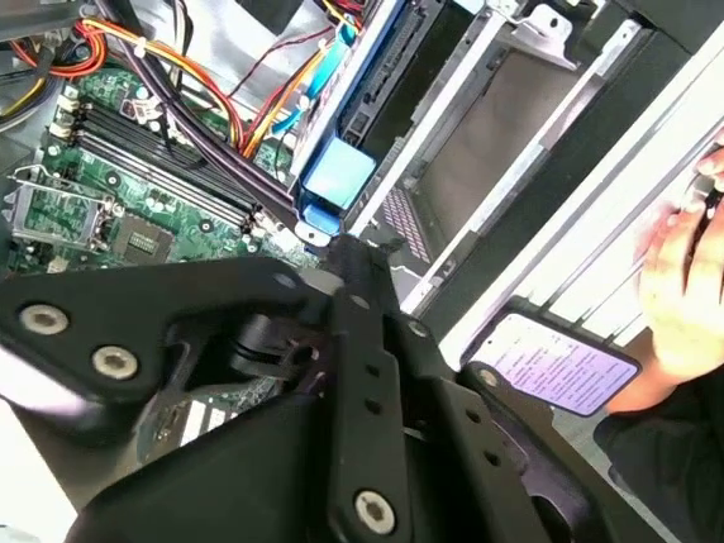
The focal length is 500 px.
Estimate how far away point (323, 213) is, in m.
0.23
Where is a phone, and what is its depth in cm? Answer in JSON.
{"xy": [567, 372], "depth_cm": 47.5}
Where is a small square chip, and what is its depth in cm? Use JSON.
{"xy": [143, 243], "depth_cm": 39.5}
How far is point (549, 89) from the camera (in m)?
0.24
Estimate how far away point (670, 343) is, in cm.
42.7
